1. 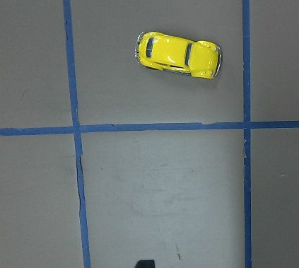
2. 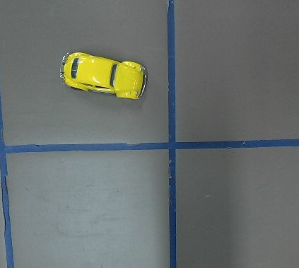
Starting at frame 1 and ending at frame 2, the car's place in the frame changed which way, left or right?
left
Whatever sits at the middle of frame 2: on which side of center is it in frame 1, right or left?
right
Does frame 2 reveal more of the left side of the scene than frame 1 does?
no
